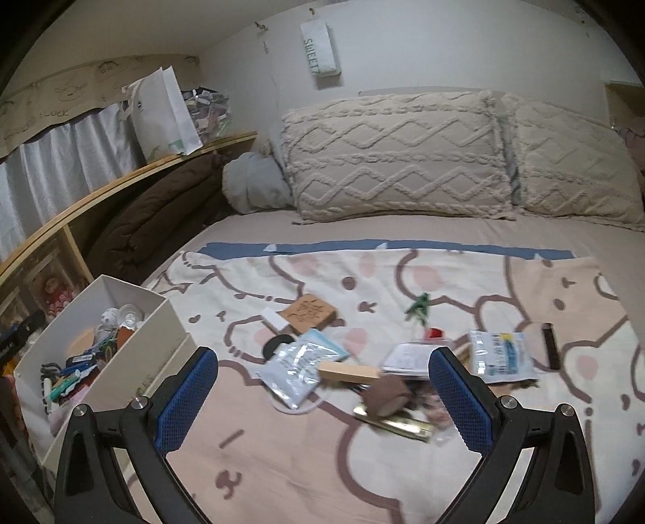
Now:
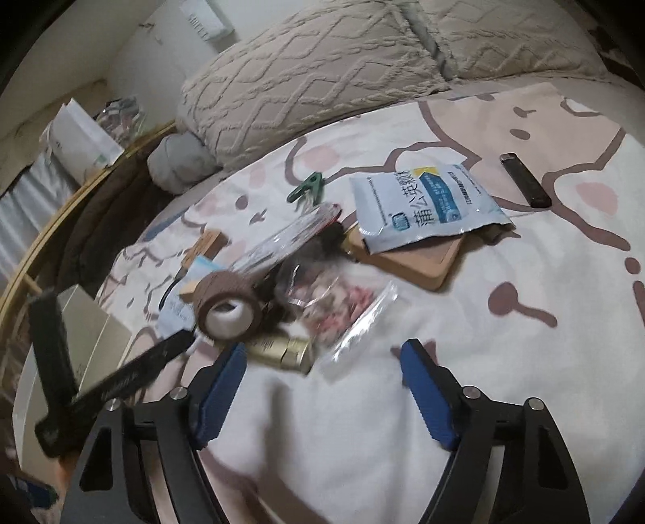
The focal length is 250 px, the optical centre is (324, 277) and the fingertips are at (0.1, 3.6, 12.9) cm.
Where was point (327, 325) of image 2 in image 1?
[446, 419]
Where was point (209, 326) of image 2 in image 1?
[379, 411]
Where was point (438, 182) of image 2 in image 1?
[512, 348]
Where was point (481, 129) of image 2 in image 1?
[537, 294]
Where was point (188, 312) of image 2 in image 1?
[310, 377]
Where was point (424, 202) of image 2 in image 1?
[503, 360]
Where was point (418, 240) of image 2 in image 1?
[497, 382]
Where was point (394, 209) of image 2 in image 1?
[490, 362]
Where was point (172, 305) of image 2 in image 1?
[286, 363]
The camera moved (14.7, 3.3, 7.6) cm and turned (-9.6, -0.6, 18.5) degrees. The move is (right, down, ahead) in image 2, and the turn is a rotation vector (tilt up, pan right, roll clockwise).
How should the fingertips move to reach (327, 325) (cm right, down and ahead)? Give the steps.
Same point in image 1: (446, 419)
Lens distortion: too large to triangulate
Depth by eye ≈ 12.7 cm
Right of the camera = (x - centre x) × depth / focal length = (327 - 324) × 12.7 / 250 = 0.2 cm
Down from the camera = (y - centre y) × depth / focal length = (325 - 277) × 12.7 / 250 = 2.4 cm
From the fingertips = (right, down, depth) - fingertips = (0.2, 2.4, 12.7) - (0.1, 3.6, 12.9) = (0.1, -1.2, -0.2) cm
Would closing now pinch that exact spot? maybe
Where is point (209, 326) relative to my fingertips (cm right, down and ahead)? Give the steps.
Same point in image 1: (379, 411)
Lens distortion: too large to triangulate
Depth by eye ≈ 13.2 cm
Right of the camera ≈ -6.7 cm
Down from the camera ≈ 2.8 cm
From the fingertips = (right, down, depth) - fingertips = (-6.7, 2.8, 13.2) - (0.1, 3.6, 12.9) = (-6.8, -0.8, 0.3) cm
Would closing now pinch that exact spot? no
